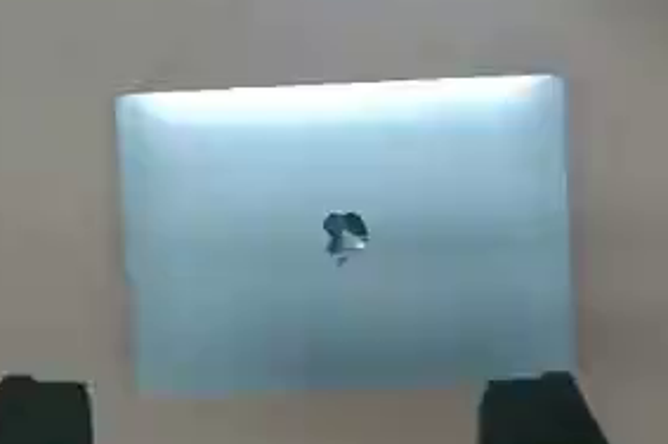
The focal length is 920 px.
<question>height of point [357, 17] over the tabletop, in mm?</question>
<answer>It's 0 mm up.</answer>
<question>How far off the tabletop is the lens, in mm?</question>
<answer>It's 625 mm up.</answer>
